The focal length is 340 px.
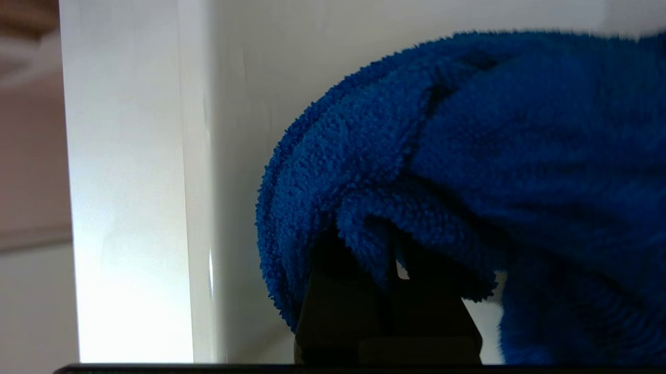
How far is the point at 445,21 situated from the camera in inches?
6.00

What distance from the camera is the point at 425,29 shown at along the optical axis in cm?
15.6

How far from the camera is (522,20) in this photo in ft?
0.480
